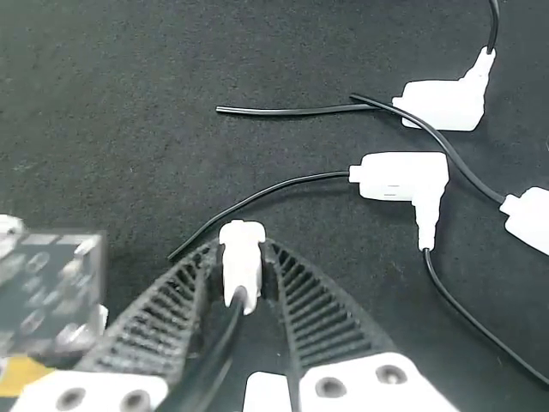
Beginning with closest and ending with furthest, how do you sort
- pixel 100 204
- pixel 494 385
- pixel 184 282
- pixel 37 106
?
pixel 184 282 < pixel 494 385 < pixel 100 204 < pixel 37 106

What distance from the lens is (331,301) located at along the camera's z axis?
0.100 m

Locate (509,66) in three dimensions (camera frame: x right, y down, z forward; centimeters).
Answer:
(17.6, -9.8, 28.7)

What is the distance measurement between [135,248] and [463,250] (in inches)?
8.04

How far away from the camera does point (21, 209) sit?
0.274m

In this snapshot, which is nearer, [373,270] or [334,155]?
[373,270]

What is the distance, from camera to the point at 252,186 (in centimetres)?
26.5

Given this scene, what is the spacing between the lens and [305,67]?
1.004 ft

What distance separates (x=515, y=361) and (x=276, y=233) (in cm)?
14.8

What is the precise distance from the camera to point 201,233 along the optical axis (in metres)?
0.254

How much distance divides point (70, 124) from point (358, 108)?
218 millimetres

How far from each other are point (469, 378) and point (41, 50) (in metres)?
0.402

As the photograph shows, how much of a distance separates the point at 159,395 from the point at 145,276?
0.183 metres

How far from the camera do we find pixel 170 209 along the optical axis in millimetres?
263

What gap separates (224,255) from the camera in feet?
0.411

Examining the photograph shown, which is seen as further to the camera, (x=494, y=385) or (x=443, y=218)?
(x=443, y=218)

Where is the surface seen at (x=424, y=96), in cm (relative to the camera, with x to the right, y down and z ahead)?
(10.4, -7.0, 26.4)

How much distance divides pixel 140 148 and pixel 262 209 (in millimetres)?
105

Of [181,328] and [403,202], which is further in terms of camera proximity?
[403,202]

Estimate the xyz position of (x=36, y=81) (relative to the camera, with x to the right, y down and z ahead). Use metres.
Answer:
(-0.194, -0.098, 0.325)

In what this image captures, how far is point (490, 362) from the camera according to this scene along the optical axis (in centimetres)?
20.8

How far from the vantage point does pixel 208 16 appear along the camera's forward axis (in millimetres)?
340

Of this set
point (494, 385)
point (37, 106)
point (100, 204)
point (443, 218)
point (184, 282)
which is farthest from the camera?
point (37, 106)
